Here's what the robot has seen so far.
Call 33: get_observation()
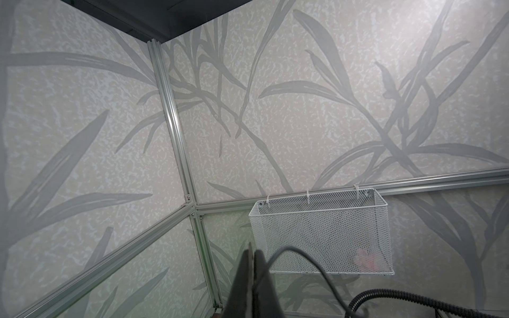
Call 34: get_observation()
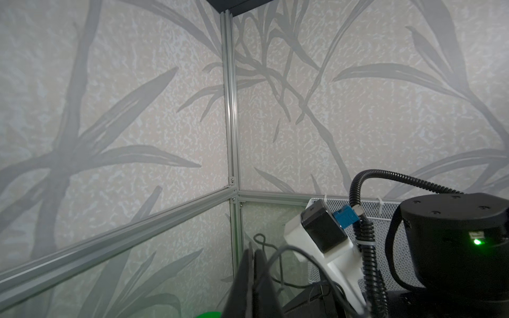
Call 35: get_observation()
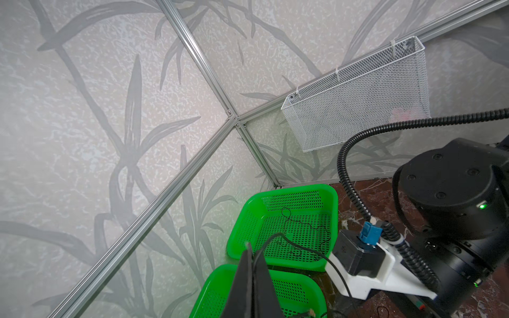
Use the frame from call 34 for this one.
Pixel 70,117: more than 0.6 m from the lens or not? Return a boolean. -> false
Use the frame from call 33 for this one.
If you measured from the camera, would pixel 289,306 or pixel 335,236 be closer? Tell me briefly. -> Pixel 335,236, by the look of it.
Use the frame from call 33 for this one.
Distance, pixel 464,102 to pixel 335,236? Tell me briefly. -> Straight line: 0.439 m.
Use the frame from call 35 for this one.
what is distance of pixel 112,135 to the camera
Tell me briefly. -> It's about 0.448 m away.
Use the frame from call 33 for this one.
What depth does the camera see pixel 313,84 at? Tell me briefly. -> 0.520 m from the camera.
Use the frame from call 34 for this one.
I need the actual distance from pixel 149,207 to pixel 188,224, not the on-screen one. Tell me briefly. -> I'd say 0.124 m.
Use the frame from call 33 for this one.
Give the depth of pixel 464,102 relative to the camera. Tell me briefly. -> Its depth is about 0.434 m.
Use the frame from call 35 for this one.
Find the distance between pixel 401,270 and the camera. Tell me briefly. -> Maybe 0.185 m.
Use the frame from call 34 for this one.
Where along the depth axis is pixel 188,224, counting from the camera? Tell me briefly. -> It's roughly 0.472 m from the lens.
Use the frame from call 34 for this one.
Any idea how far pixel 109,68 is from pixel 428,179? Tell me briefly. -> 0.703 m
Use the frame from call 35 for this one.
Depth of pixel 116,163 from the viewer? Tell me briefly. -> Looks like 0.443 m.
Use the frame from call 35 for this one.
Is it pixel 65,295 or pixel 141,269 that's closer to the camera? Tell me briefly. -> Pixel 65,295 is closer to the camera.
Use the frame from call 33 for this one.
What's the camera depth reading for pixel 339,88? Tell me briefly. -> Depth: 0.503 m.
